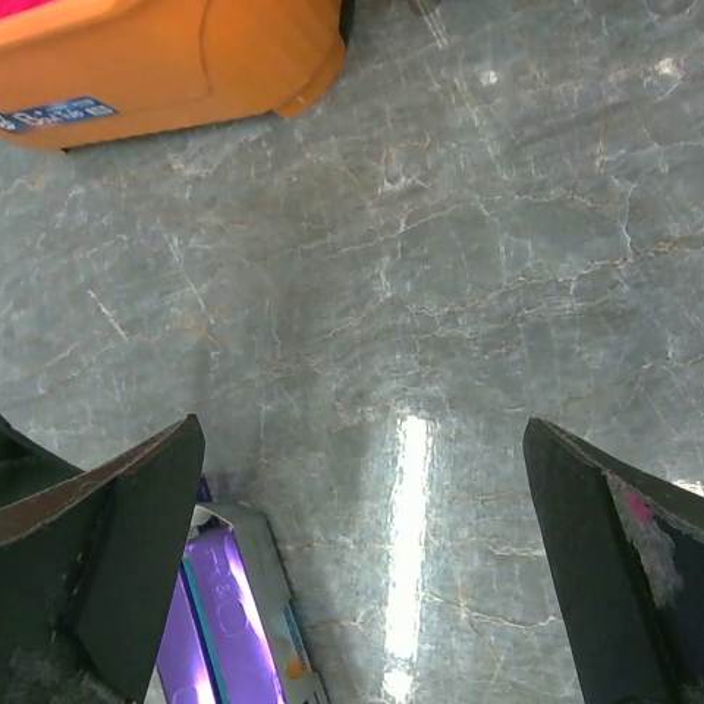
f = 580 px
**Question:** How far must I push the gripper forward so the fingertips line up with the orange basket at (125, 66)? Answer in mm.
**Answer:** About 270 mm

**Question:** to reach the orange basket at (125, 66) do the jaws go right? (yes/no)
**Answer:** No

